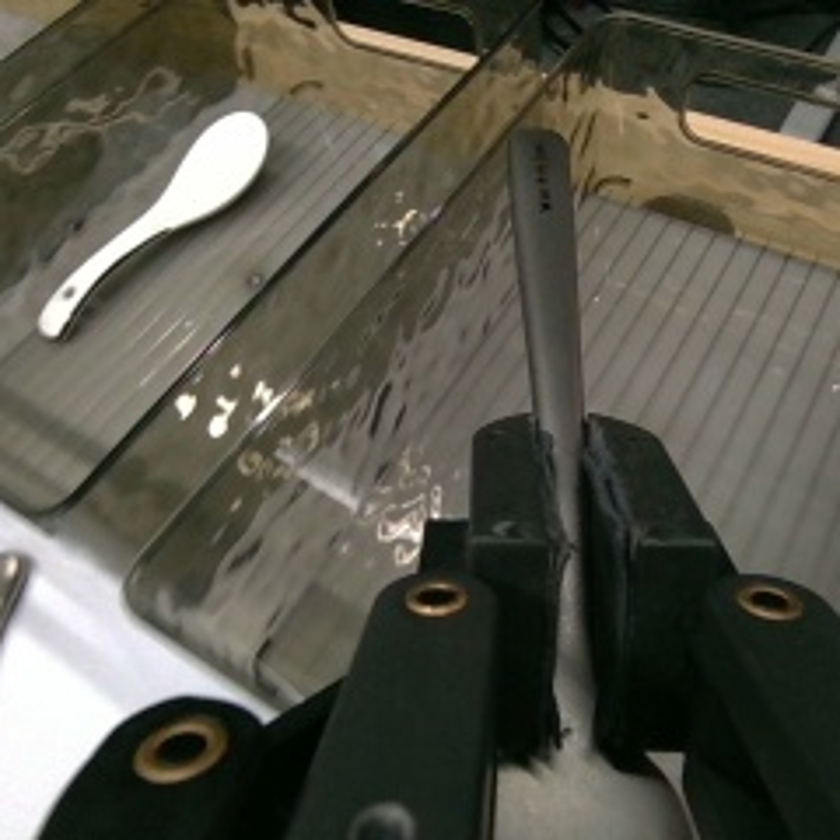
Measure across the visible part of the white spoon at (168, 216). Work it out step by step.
Physical size ≈ 13.5 cm
Endpoints: (48, 337), (264, 122)
Apparent size = sqrt((264 - 48)^2 + (337 - 122)^2) = 305 px
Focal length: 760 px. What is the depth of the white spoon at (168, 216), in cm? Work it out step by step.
Distance = focal length * physical size / apparent size = 760 * 13.5 / 305 = 33.6 cm
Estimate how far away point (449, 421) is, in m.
0.28
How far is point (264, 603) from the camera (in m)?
0.23
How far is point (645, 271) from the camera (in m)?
0.31
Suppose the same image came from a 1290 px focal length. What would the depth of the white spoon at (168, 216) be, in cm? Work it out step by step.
Distance = focal length * physical size / apparent size = 1290 * 13.5 / 305 = 57.1 cm
